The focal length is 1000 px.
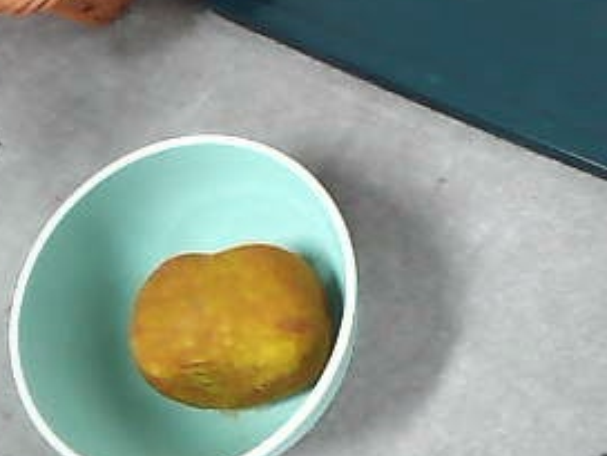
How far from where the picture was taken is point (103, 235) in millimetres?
359

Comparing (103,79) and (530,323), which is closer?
(530,323)

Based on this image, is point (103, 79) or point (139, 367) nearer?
point (139, 367)

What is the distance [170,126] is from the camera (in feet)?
1.386

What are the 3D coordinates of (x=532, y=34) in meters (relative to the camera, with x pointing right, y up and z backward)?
(0.088, 0.074, -0.387)

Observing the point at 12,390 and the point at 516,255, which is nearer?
the point at 516,255

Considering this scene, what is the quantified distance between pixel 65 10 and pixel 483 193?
0.643 feet

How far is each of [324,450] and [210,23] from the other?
0.193m

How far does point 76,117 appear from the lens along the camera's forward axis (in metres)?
0.437

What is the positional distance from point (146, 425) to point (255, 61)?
0.162 meters

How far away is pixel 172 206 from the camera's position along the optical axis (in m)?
0.368

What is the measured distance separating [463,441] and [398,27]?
0.167 metres

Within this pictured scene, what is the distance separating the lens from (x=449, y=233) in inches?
14.56

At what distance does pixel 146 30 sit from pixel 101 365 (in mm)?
162

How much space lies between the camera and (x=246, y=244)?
0.351 meters

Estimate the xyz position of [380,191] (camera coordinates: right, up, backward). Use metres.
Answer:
(0.029, 0.014, -0.385)

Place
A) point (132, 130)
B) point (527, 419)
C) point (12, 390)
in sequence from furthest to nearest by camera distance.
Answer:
point (132, 130) > point (12, 390) > point (527, 419)

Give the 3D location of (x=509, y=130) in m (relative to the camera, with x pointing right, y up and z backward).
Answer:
(0.076, 0.036, -0.371)

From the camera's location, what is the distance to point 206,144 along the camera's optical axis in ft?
1.118

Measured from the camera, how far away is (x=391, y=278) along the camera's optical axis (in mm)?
370

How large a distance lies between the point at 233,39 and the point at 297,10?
3.0cm

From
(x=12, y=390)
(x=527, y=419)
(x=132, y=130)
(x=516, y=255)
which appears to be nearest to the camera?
(x=527, y=419)

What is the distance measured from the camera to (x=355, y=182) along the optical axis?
38.9 centimetres
